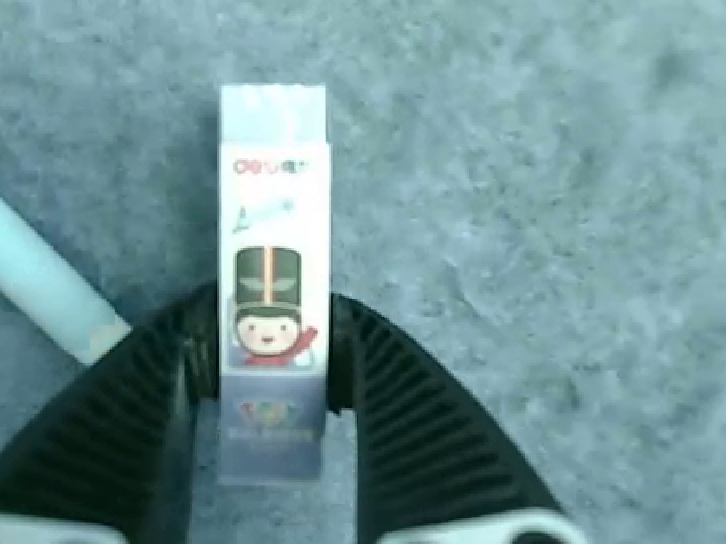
<question>How wide does the small white eraser at <269, 207> measure?</question>
<answer>about 1.8 centimeters</answer>
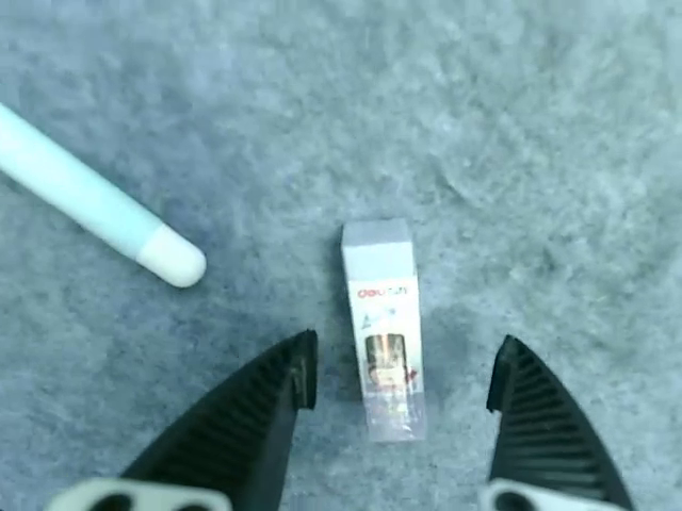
<question>How wide does the small box at <384, 329> measure?</question>
<answer>about 1.7 centimeters</answer>
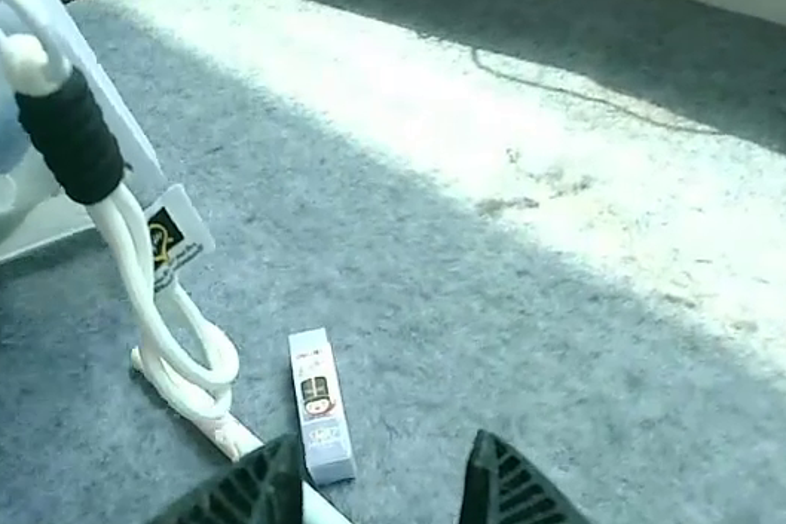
<question>How wide does the box at <321, 405> measure?</question>
<answer>about 1.7 centimeters</answer>
